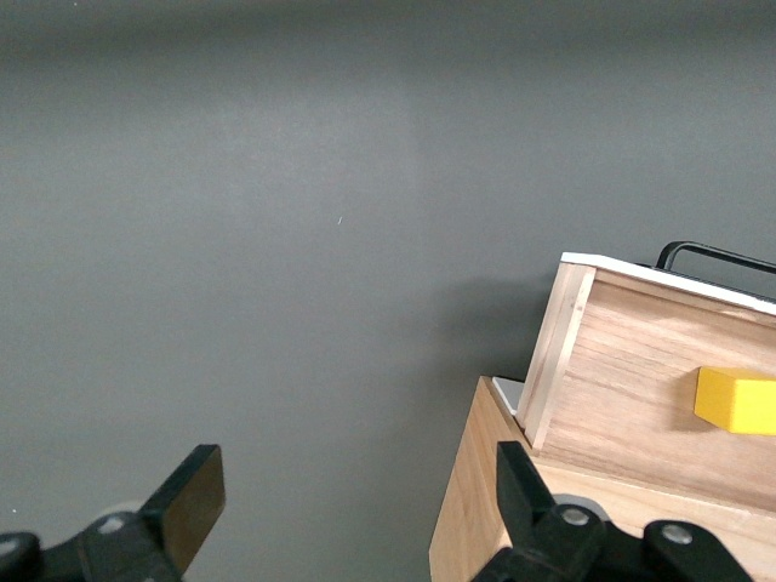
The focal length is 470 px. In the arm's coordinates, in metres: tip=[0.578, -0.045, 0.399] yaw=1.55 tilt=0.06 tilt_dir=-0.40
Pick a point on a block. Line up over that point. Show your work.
Block: at (739, 401)
Where the gripper would land: (390, 299)
Offset right in the image ≈ 0.297 m
Offset up in the image ≈ -0.067 m
Image right, in the arm's axes = (cos(yaw), sin(yaw)) = (cos(1.55), sin(1.55)) = (0.021, 1.000)
Image up, in the arm's axes = (-sin(yaw), cos(yaw)) = (-1.000, 0.021)
Move = offset right × image right + offset up × image up = 0.297 × (0.021, 1.000) + (-0.067) × (-1.000, 0.021) = (0.073, 0.296) m
New position = tip + move = (0.578, -0.045) + (0.073, 0.296) = (0.651, 0.251) m
Distance to move = √(0.073² + 0.296²) = 0.305 m
Lined up to begin with (within 0.02 m)? 0.305 ≥ 0.02, so no
